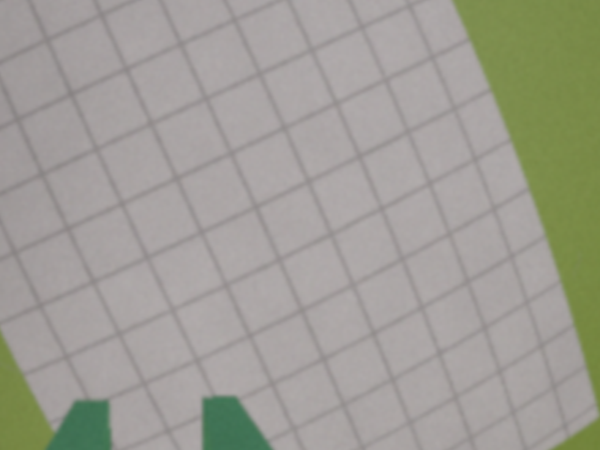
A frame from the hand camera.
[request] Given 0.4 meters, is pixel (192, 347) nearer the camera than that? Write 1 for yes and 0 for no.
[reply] 1
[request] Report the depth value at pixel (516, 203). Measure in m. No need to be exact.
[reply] 0.30 meters
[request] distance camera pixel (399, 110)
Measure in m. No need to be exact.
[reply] 0.28 meters
